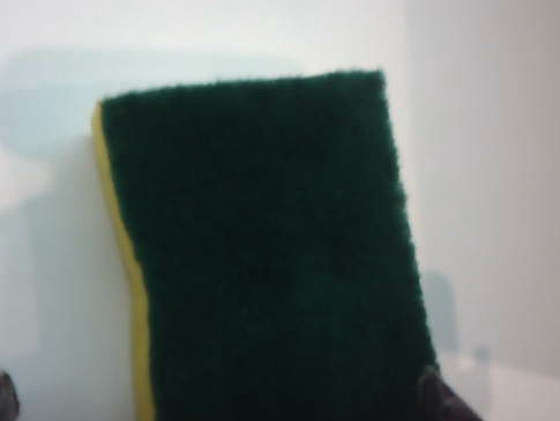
I need to point straight at the sponge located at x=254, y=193. How much left/right, how much up/down?
A: 0.2 in to the right, 0.8 in up B: 0.2 in to the right, 0.8 in down
=> A
Project the fingertip-to-sponge vector onto the approach axis: how long is it?
A: 1.4 in B: 2.1 in C: 5.1 in D: 3.3 in
=> A
